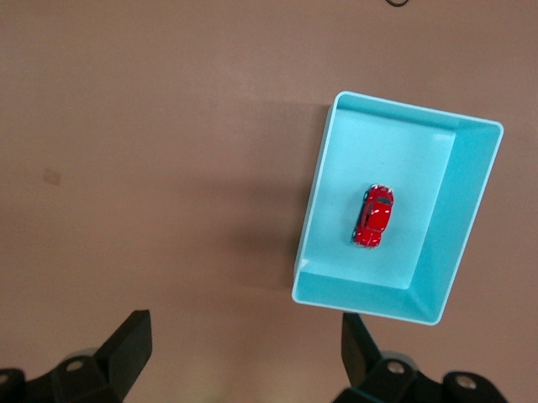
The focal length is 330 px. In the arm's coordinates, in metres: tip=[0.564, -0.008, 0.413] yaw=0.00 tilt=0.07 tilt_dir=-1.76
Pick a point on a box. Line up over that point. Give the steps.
Box: at (472, 211)
Where the gripper would land: (265, 193)
Error right in the image ≈ 0.303 m
Error up in the image ≈ -0.014 m
Image right, in the arm's axes = (cos(yaw), sin(yaw)) = (cos(0.00), sin(0.00)) = (1.000, 0.000)
Image up, in the arm's axes = (-sin(yaw), cos(yaw)) = (0.000, 1.000)
Move = error right × image right + error up × image up = 0.303 × (1.000, 0.000) + (-0.014) × (0.000, 1.000) = (0.303, -0.014) m
New position = tip + move = (0.564, -0.008) + (0.303, -0.014) = (0.867, -0.022) m
Length of the move = √(0.303² + (-0.014)²) = 0.303 m
Already lined up (within 0.02 m)? 0.303 ≥ 0.02, so no
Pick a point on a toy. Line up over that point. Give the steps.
Toy: at (374, 215)
Where the gripper would land: (265, 193)
Error right in the image ≈ 0.179 m
Error up in the image ≈ -0.032 m
Image right, in the arm's axes = (cos(yaw), sin(yaw)) = (cos(0.00), sin(0.00)) = (1.000, 0.000)
Image up, in the arm's axes = (-sin(yaw), cos(yaw)) = (0.000, 1.000)
Move = error right × image right + error up × image up = 0.179 × (1.000, 0.000) + (-0.032) × (0.000, 1.000) = (0.179, -0.032) m
New position = tip + move = (0.564, -0.008) + (0.179, -0.032) = (0.743, -0.040) m
Length of the move = √(0.179² + (-0.032)²) = 0.182 m
Already lined up (within 0.02 m)? 0.182 ≥ 0.02, so no
